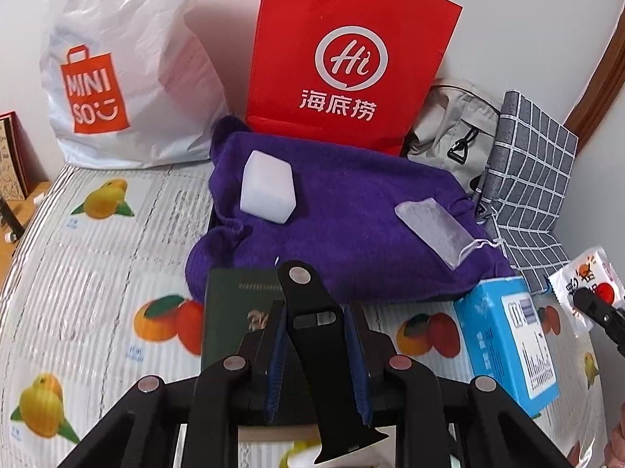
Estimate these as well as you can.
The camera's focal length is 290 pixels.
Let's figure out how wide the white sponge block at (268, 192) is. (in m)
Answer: 0.06 meters
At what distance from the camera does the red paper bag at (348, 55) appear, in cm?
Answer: 28 centimeters
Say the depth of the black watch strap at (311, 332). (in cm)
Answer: 11 centimeters
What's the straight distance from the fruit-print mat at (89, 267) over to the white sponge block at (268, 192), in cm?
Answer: 21 centimeters
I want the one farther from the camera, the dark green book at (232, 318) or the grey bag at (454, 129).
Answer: the grey bag
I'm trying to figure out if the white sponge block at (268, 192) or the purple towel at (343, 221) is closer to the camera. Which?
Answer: the white sponge block
